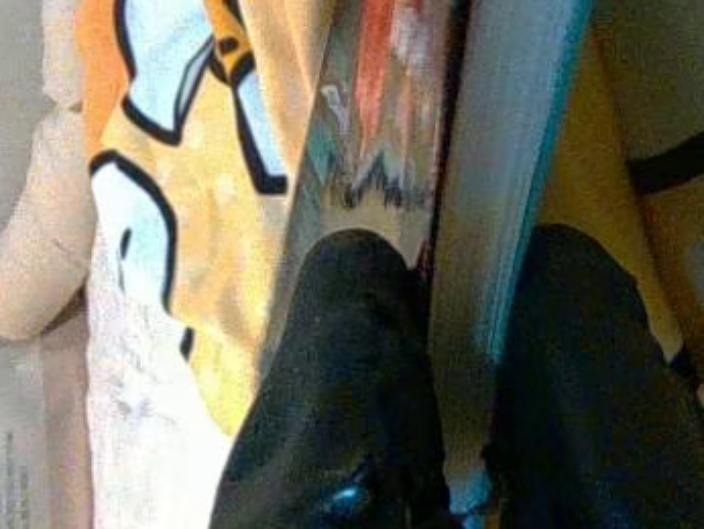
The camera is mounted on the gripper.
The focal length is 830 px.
Of the spot at (613, 194) and the spot at (314, 369), the one with the larger depth is the spot at (613, 194).
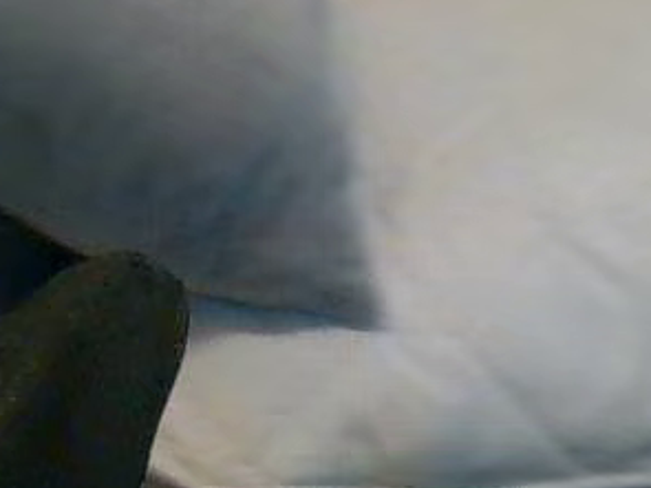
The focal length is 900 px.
Of the spot at (173, 239) and the spot at (479, 118), the one with the larger depth is the spot at (479, 118).
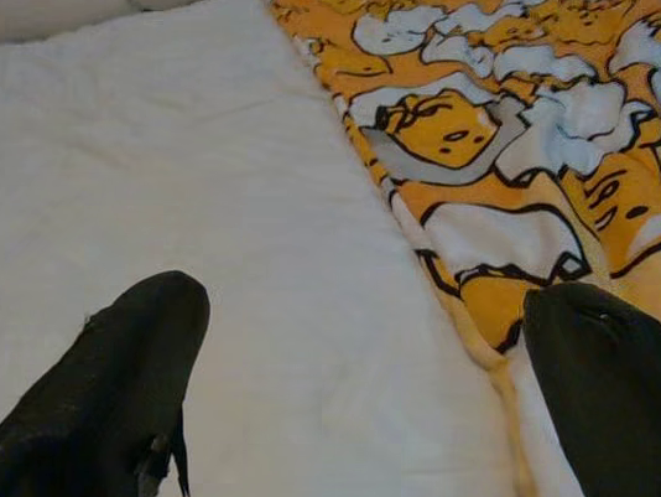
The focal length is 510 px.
Of the spot at (77, 264) and the spot at (256, 430), the one with the larger depth is the spot at (77, 264).
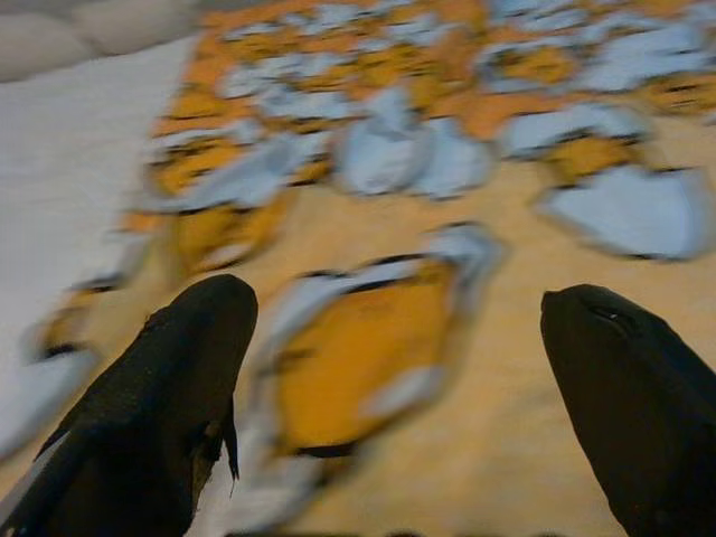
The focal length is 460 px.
Of the spot at (633, 19) and the spot at (243, 160), the one with the larger depth is the spot at (633, 19).
